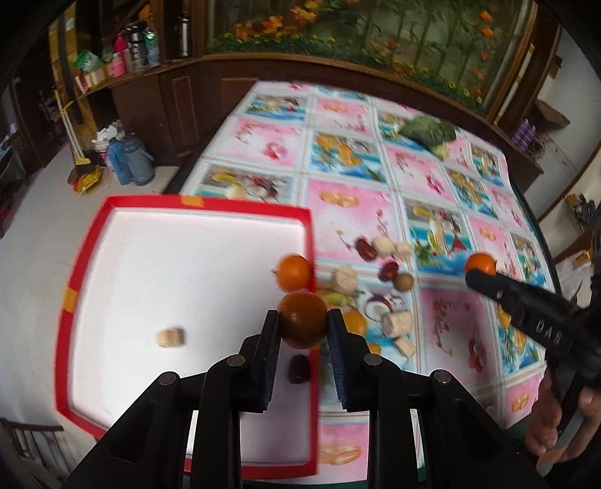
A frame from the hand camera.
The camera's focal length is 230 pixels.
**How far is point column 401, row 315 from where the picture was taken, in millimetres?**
roughly 222 mm

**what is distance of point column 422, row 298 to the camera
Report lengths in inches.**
roughly 10.3 in

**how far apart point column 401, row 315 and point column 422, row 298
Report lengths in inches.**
roughly 2.5 in

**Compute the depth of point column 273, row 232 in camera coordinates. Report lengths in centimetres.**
roughly 27.0 cm

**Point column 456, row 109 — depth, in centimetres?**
roughly 99.4 cm

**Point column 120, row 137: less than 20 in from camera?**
no

